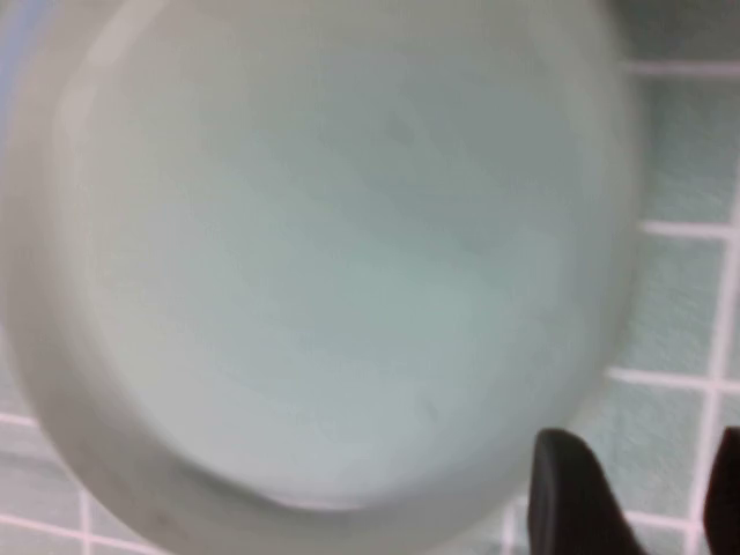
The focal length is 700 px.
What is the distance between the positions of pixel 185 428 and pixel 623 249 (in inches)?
6.22

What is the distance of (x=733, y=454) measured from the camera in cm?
11.1

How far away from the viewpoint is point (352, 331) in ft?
0.740

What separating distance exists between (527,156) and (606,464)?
0.095m

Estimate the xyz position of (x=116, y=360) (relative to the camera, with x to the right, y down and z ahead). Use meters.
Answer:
(-0.087, 0.027, 0.250)

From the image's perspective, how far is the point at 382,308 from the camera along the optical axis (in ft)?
0.726

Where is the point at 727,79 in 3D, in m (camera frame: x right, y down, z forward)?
(0.096, -0.054, 0.185)

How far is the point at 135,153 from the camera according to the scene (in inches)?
9.30

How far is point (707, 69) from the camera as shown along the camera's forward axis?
0.186m

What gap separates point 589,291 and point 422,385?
5.8 cm

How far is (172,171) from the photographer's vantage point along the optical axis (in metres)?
0.234

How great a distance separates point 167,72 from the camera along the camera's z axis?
22.8 centimetres

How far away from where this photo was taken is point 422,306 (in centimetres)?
21.7

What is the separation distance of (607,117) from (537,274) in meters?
0.047

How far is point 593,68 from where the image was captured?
7.37 inches

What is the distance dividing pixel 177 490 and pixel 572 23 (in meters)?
0.199

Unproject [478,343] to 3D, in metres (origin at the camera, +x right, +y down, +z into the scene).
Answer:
(0.036, 0.018, 0.214)

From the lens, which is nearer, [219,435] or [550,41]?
[550,41]

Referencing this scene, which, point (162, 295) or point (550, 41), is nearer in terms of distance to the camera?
point (550, 41)

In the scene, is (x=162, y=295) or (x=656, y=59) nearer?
(x=656, y=59)

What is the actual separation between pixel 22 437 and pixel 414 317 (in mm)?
163
